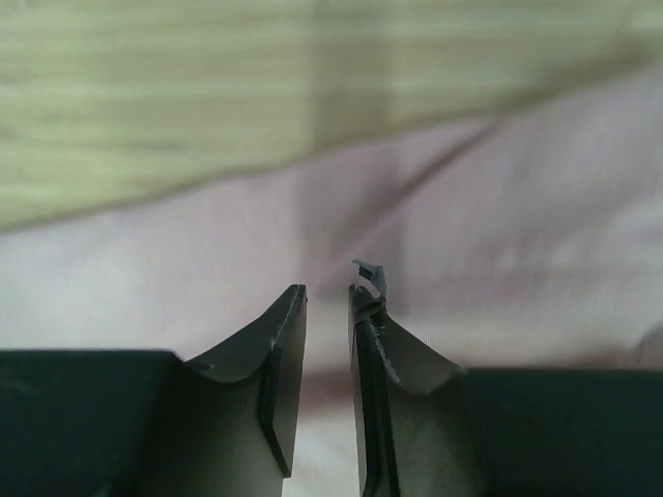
### Given 4 cm, is the spot at pixel <262, 429> nearer the camera than that? (Y/N)
N.

### Given 10 cm, is the spot at pixel <218, 106> nearer the camera than that? (Y/N)
N.

### Given 10 cm, is the spot at pixel <380, 475> nearer the camera than that? (Y/N)
Y.

